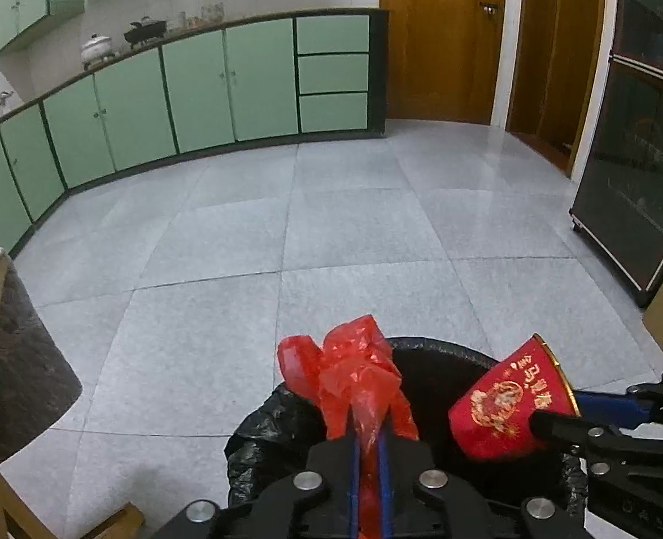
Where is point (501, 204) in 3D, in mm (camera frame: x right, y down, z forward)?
(681, -288, 1281)

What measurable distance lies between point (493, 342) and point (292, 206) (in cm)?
86.9

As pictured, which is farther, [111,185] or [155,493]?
[111,185]

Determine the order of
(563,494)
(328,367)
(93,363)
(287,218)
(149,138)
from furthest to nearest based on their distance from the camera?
(149,138) → (287,218) → (93,363) → (563,494) → (328,367)

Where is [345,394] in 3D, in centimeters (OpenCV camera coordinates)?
(0.5, 4.5, 11.9)

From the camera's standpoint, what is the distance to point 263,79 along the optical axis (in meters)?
1.65

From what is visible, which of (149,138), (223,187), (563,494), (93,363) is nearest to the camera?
(563,494)

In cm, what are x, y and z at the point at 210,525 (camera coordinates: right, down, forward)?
(-3.0, 5.6, 6.0)

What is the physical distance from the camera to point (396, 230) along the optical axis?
1.12 metres

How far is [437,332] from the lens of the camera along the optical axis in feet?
2.55

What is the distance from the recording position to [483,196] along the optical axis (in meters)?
1.33

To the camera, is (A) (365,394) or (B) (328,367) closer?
(A) (365,394)

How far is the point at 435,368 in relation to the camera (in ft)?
1.23

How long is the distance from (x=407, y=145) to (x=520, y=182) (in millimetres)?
659

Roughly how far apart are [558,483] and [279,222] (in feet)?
3.66

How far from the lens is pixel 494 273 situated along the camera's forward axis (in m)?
0.94

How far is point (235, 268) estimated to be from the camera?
102.3 cm

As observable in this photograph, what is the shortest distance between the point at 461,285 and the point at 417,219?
0.36m

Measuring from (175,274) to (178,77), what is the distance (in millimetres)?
1268

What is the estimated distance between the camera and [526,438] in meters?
0.16

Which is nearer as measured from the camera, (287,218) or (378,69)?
(287,218)

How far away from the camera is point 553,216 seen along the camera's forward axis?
1.21 m

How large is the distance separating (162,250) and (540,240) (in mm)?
1350
